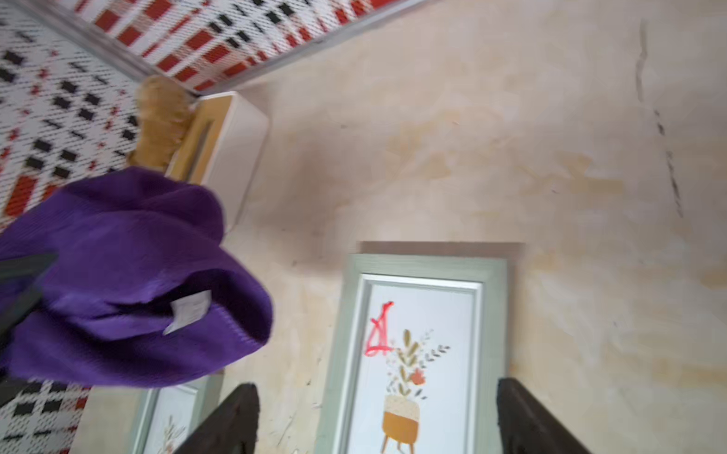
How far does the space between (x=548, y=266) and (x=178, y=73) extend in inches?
29.82

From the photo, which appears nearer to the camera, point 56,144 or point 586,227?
point 586,227

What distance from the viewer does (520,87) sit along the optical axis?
28.1cm

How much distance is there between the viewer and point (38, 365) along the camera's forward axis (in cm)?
17.7

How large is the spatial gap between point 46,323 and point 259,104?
17.34 inches

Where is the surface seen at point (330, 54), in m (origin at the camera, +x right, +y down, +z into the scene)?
(-0.049, -0.241, 0.476)

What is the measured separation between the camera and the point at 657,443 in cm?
16.4

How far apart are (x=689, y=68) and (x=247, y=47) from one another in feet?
1.949

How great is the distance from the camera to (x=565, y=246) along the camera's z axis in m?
0.219

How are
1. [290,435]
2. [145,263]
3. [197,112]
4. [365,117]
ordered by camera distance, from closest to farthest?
[145,263], [290,435], [365,117], [197,112]

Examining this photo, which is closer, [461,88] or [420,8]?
[461,88]

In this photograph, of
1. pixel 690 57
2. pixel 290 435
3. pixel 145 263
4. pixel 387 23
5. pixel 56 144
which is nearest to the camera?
pixel 145 263

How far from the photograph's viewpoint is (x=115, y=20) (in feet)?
1.853

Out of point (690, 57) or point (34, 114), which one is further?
point (34, 114)

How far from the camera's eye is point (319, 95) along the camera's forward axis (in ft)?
1.490

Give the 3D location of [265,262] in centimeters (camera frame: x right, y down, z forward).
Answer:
(-12.2, 4.3, 39.5)

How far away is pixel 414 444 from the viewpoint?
23.1 cm

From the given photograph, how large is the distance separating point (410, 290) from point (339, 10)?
0.406 meters

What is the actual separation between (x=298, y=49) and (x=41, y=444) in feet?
2.555

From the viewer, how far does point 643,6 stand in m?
0.246

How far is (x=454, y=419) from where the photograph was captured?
22.1cm

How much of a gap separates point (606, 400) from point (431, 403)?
111 millimetres

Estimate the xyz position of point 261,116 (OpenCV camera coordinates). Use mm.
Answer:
(-151, -154, 472)
